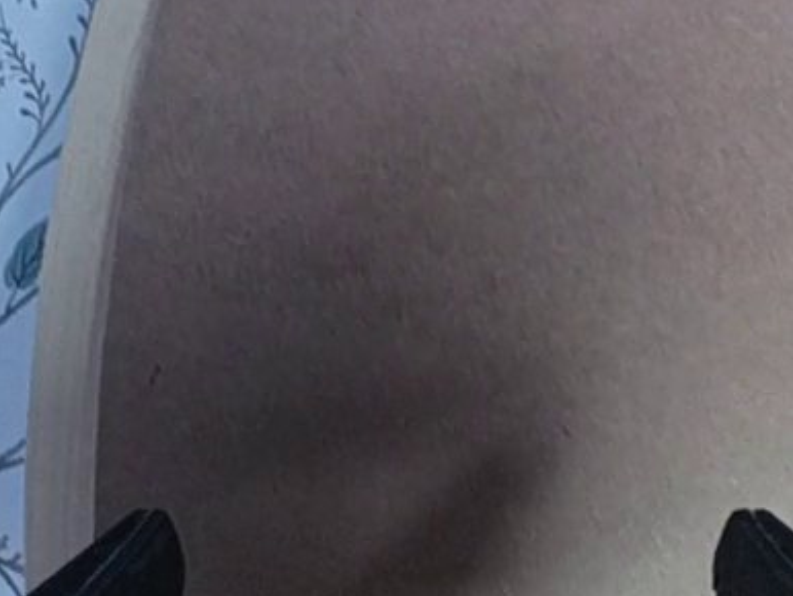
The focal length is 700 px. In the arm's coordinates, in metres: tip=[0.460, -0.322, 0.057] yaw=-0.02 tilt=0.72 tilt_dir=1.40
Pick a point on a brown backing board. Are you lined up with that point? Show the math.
Brown backing board: at (557, 227)
Spot straight below the gripper: (428, 518)
Gap right in the picture ≈ 0.026 m
Gap up in the picture ≈ 0.058 m
Picture right, in the arm's axes = (cos(yaw), sin(yaw)) = (cos(-0.02), sin(-0.02)) = (1.000, -0.020)
Picture up, in the arm's axes = (-sin(yaw), cos(yaw)) = (0.020, 1.000)
Move = gap right * picture right + gap up * picture up = 0.026 * (1.000, -0.020) + 0.058 * (0.020, 1.000) = (0.027, 0.057) m
Target = tip + move = (0.460, -0.322) + (0.027, 0.057) = (0.487, -0.265) m
Length of the move = sqrt(0.027^2 + 0.057^2) = 0.063 m
Lined up (within 0.02 m)? 0.063 >= 0.02, so no
